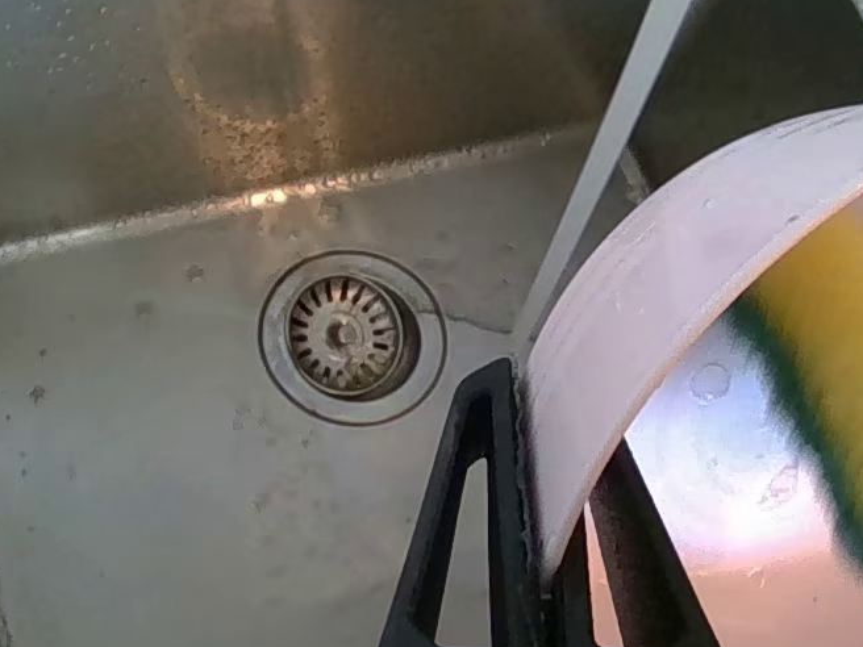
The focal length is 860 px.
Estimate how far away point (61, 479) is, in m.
0.47
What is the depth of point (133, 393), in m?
0.50
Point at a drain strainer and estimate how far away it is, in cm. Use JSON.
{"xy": [349, 322], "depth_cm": 53.7}
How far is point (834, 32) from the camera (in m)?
0.43
